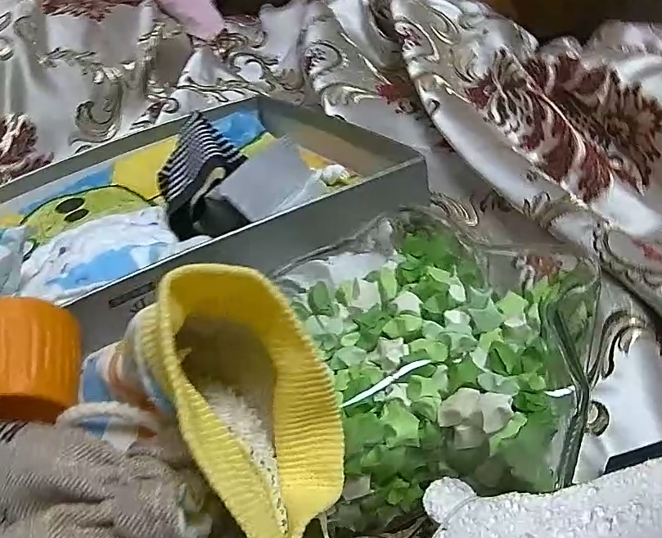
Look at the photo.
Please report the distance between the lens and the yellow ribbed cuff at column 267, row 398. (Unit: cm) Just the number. 15.5
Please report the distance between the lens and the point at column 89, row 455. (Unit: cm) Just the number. 14.4
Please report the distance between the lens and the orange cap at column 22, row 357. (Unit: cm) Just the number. 18.7
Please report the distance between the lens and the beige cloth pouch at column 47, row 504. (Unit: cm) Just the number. 13.6
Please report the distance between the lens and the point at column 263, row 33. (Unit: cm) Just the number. 71.1
